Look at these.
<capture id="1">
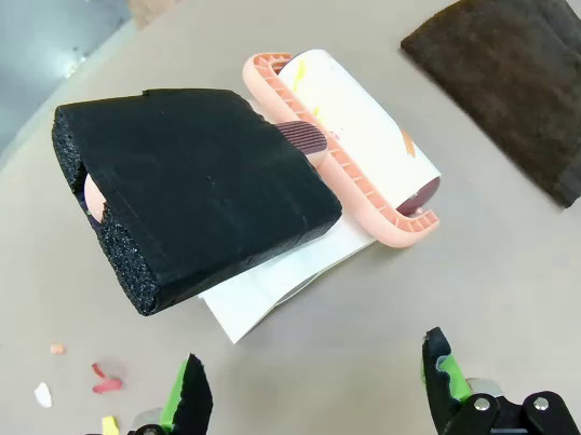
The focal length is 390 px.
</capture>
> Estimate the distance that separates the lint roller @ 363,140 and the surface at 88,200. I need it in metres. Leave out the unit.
0.135
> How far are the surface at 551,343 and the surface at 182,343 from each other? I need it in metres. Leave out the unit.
0.246
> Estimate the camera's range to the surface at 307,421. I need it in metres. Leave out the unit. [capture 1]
0.224
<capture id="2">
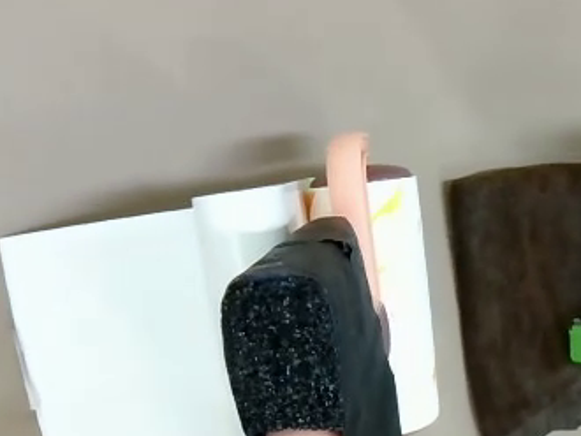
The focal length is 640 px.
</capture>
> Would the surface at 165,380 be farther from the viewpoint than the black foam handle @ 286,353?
Yes.
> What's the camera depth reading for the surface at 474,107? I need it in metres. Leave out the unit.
0.335
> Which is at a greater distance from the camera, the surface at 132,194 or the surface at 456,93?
surface at 456,93
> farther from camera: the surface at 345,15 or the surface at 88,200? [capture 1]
surface at 345,15
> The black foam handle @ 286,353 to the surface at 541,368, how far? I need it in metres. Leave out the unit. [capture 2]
0.283
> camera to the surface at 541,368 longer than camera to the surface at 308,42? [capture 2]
Yes.
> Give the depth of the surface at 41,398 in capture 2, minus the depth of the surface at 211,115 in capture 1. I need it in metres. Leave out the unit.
0.079
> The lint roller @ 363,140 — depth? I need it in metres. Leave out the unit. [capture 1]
0.193
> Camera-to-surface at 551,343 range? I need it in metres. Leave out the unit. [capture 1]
0.209
